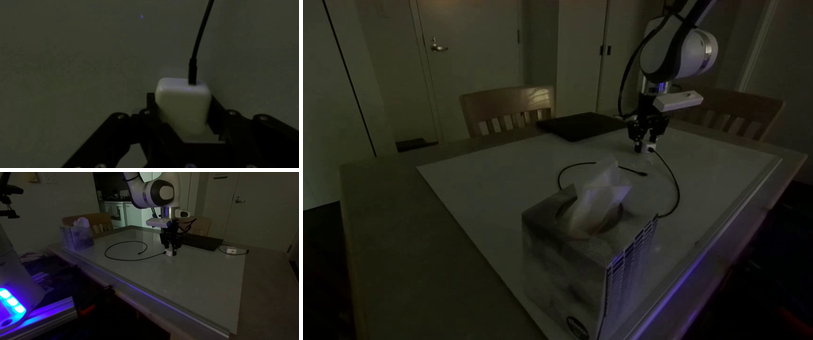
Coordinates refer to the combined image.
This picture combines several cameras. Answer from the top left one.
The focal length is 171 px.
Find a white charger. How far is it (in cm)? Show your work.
Location: (184, 98)
Edge pixels: (156, 103), (207, 112)
Size in the image = √((207 − 156)² + (112 − 103)²) = 52 px
Physical size ≈ 4.4 cm
Depth = focal length × physical size / size in the image = 171 × 4.4 / 52 = 14.5 cm
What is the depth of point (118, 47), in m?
0.17
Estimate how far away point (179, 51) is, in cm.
16.4
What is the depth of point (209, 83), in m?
0.17
